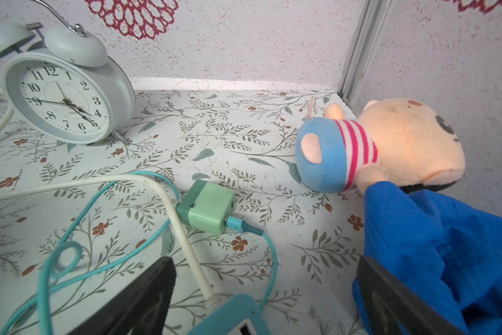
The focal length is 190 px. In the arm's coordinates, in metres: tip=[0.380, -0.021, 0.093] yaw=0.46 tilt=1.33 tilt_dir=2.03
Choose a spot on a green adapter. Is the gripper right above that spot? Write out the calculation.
Green adapter: at (207, 205)
Going straight down, the gripper lands at: (264, 316)
Offset right in the picture: about -0.058 m
Offset up in the picture: about 0.076 m
Picture right, in the arm's axes = (cos(yaw), sin(yaw)) = (cos(0.46), sin(0.46)) = (0.896, 0.444)
Picture up, in the arm's axes = (-sin(yaw), cos(yaw)) = (-0.444, 0.896)
Move = offset right * picture right + offset up * picture up = -0.058 * (0.896, 0.444) + 0.076 * (-0.444, 0.896) = (-0.086, 0.042) m
New position = tip + move = (0.380, -0.021) + (-0.086, 0.042) = (0.294, 0.021) m
Length of the move = sqrt((-0.086)^2 + 0.042^2) = 0.096 m
Lined up (within 0.02 m)? 0.096 >= 0.02, so no
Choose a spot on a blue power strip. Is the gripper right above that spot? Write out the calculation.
Blue power strip: at (237, 318)
Going straight down, the gripper lands at: (264, 316)
Offset right in the picture: about -0.018 m
Offset up in the picture: about -0.008 m
Picture right, in the arm's axes = (cos(yaw), sin(yaw)) = (cos(0.46), sin(0.46)) = (0.896, 0.444)
Picture up, in the arm's axes = (-sin(yaw), cos(yaw)) = (-0.444, 0.896)
Move = offset right * picture right + offset up * picture up = -0.018 * (0.896, 0.444) + (-0.008) * (-0.444, 0.896) = (-0.013, -0.015) m
New position = tip + move = (0.380, -0.021) + (-0.013, -0.015) = (0.367, -0.036) m
Length of the move = sqrt((-0.013)^2 + (-0.015)^2) = 0.01985 m
Lined up (within 0.02 m)? 0.01985 < 0.02, so yes
